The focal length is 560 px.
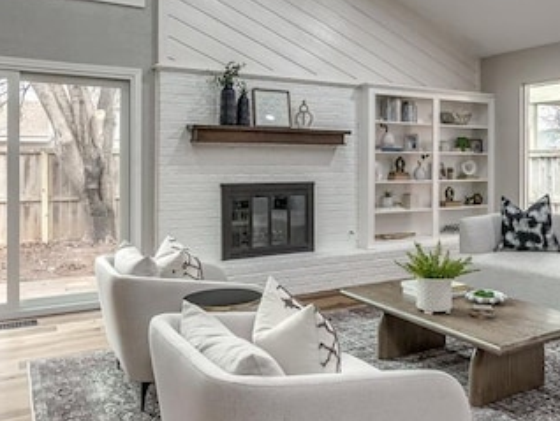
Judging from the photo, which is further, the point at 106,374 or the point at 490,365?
the point at 106,374

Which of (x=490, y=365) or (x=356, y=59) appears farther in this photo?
(x=356, y=59)

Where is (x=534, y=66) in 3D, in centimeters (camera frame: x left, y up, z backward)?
(-281, 159, -581)

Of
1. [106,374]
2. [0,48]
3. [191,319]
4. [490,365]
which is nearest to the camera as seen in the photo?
[191,319]

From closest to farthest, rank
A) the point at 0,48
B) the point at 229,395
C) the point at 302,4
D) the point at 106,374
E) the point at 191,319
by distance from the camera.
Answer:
the point at 229,395 < the point at 191,319 < the point at 106,374 < the point at 0,48 < the point at 302,4

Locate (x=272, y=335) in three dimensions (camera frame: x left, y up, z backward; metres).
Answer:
(0.01, -0.39, -1.85)

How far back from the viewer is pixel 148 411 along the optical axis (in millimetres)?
3014

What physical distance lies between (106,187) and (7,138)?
83 centimetres

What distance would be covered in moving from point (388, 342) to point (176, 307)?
1.35 m

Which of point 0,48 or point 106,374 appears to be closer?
point 106,374

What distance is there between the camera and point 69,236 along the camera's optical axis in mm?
4989

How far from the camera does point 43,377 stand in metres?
3.50

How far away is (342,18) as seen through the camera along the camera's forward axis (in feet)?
18.4

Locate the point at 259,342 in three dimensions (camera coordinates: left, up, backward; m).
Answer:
(0.05, -0.42, -1.88)

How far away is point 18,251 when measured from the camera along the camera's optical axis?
4.80 metres

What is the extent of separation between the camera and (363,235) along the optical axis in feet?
18.8

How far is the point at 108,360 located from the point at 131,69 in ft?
7.94

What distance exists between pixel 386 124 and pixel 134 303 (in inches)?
147

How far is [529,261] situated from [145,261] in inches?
114

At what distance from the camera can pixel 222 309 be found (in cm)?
303

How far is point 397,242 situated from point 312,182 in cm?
118

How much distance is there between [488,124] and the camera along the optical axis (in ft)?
20.9

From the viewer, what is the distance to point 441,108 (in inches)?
248
